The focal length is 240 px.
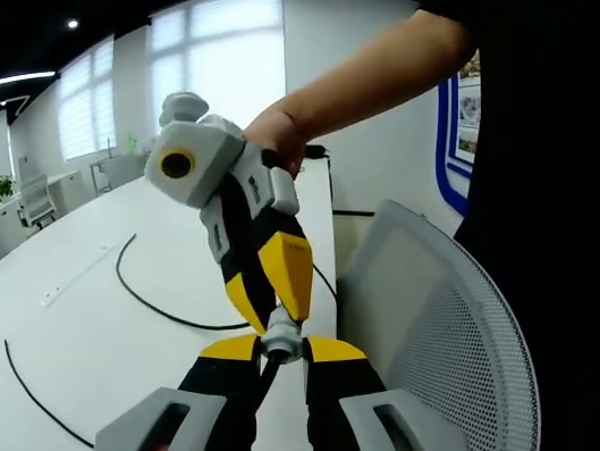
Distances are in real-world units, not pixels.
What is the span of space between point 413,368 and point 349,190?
2.509 meters

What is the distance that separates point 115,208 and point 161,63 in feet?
8.734

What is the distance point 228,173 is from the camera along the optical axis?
18.6cm

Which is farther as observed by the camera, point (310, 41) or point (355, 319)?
point (310, 41)

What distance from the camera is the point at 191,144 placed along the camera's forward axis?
15.6 cm

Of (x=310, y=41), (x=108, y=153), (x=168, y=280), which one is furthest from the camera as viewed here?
(x=108, y=153)

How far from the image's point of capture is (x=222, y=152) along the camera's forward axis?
16.9 centimetres

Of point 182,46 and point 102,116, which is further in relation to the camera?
point 102,116

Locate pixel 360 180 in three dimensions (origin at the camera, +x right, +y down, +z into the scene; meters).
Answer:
(0.665, -0.497, 2.562)

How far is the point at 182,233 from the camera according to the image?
1.987 feet

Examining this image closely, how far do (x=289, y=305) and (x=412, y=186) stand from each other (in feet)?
8.924

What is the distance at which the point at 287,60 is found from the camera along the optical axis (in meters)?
2.138

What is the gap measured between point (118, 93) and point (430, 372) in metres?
4.132

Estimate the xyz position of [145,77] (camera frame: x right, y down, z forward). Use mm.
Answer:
(-2026, -2025, 2295)

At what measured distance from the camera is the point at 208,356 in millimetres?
79

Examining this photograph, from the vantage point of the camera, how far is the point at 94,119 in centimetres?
257.4

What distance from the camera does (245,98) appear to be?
237.5 centimetres

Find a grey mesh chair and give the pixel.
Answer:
[436,316]
